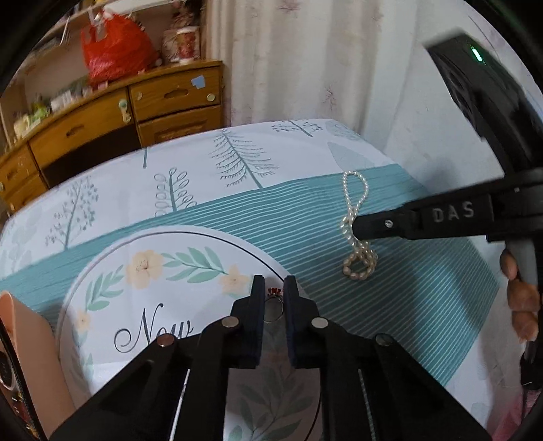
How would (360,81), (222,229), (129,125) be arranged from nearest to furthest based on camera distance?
1. (222,229)
2. (360,81)
3. (129,125)

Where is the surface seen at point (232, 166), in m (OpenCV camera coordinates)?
(-0.041, -0.067, 0.212)

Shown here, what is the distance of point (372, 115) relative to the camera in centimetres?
30.3

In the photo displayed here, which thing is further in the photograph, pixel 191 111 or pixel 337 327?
pixel 191 111

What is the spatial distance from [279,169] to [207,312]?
15.6 centimetres

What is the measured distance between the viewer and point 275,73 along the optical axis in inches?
15.45

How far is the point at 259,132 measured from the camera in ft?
0.89

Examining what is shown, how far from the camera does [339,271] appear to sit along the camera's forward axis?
0.14m

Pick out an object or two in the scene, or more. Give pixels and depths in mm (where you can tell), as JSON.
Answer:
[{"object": "tablecloth", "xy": [143, 299], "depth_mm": 115}, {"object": "wooden dresser", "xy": [136, 112], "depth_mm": 539}, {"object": "red bag", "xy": [115, 48]}, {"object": "white wall", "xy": [407, 136], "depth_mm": 228}, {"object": "pink jewelry box", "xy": [31, 356]}, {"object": "thin silver ring", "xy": [274, 307]}]

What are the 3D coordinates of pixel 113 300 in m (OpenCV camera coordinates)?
(-0.111, 0.050, 0.110)

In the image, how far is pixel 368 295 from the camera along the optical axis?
0.428 feet

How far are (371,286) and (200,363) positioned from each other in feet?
0.41

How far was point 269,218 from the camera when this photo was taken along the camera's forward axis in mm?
169

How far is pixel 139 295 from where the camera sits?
11.6 centimetres

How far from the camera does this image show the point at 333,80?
0.32 meters

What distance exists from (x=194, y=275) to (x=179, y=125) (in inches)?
29.41

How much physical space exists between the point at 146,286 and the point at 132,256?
30 mm

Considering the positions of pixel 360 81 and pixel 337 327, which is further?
pixel 360 81
